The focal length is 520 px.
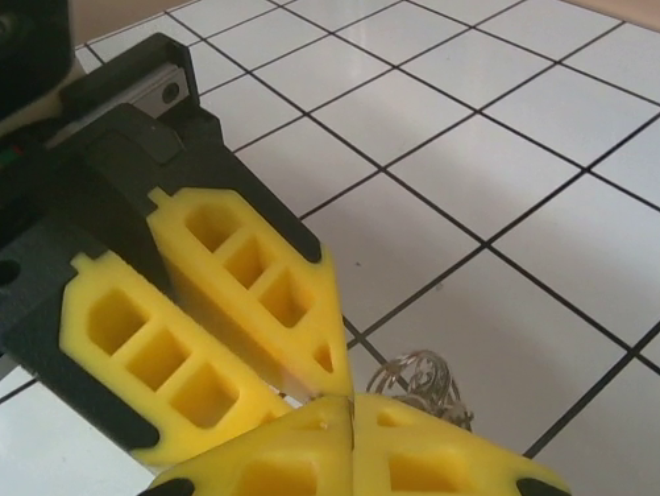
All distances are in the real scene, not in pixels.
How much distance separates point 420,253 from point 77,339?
0.25 m

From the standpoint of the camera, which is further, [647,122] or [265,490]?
[647,122]

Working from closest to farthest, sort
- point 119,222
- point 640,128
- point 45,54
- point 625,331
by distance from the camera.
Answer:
1. point 45,54
2. point 119,222
3. point 625,331
4. point 640,128

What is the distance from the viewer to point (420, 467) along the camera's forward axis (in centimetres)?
7.2

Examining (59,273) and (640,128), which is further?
(640,128)

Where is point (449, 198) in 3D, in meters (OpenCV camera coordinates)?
(0.082, -0.034, 0.352)

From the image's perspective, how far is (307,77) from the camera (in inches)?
18.77

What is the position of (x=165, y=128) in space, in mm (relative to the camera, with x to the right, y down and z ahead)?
(-39, -28, 123)

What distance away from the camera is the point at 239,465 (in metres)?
0.07

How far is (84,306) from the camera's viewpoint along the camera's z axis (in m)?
0.10

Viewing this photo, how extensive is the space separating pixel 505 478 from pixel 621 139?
374 mm

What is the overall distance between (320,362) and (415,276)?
0.21 m

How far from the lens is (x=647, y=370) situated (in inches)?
10.05

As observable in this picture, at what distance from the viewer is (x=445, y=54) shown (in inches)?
18.60

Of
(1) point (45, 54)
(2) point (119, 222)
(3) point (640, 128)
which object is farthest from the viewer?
(3) point (640, 128)

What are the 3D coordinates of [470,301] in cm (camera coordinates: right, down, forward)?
(8.0, 3.0, 29.6)

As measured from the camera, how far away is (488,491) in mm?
61

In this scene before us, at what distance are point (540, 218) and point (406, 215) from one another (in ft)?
0.28

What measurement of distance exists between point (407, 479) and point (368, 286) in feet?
0.79

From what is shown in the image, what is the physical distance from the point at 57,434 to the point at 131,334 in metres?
0.21

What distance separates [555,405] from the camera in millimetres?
251

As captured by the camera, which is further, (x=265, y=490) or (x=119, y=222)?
(x=119, y=222)

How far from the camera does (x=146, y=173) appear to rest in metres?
0.12
